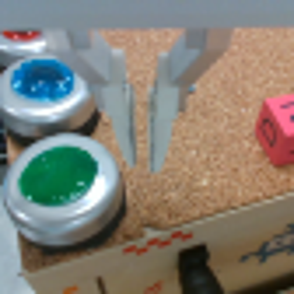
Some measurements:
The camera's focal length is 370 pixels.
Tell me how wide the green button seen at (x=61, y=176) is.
3.9 cm
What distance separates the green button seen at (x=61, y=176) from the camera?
20.5 cm
